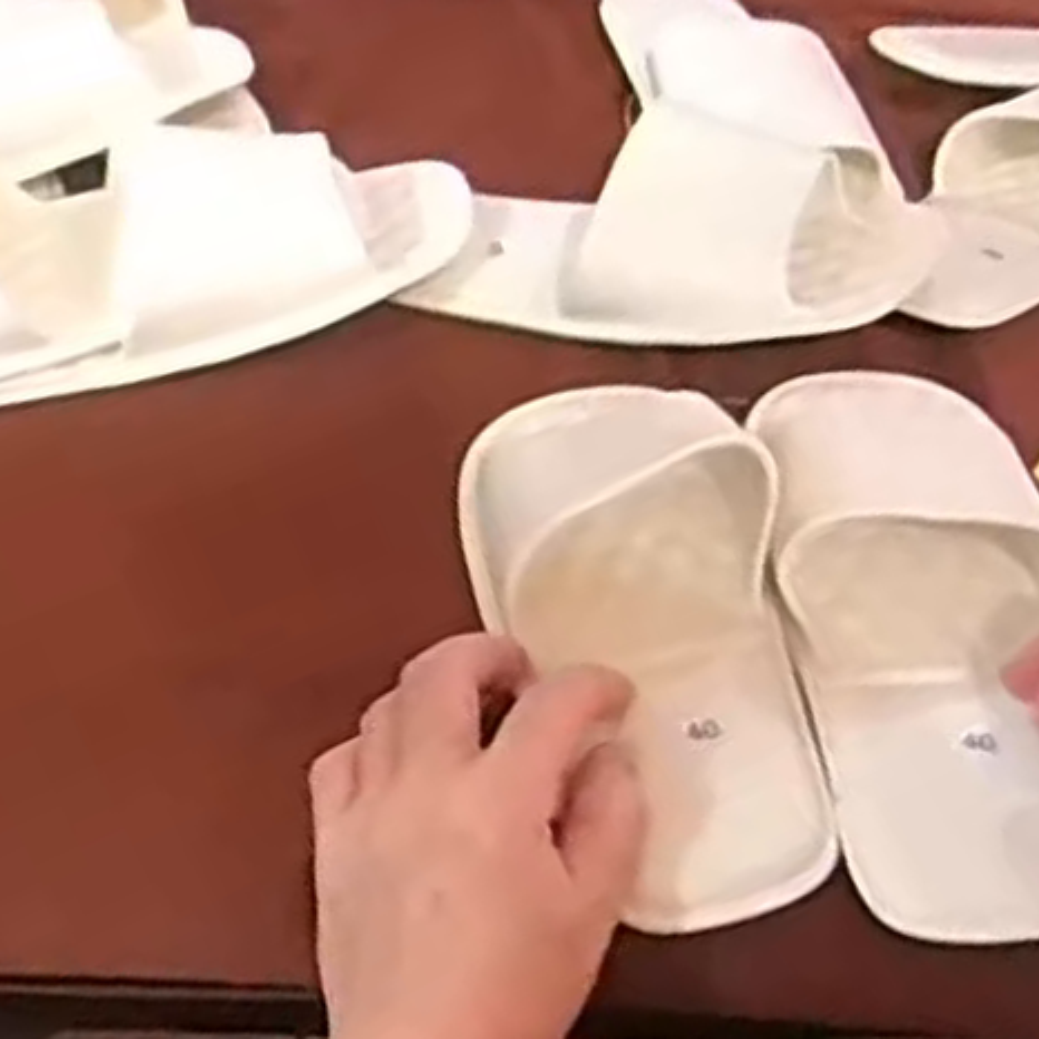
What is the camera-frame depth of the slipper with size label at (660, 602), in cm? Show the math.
Opposite edges: (595, 386), (691, 933)
Actual size across the line of sight ≈ 17.7 cm
Size in the image = √((691 - 595)² + (933 - 386)²) = 555 px
Focal length ≈ 1550 px
Depth = focal length × actual size / size in the image = 1550 × 17.7 / 555 = 49.4 cm
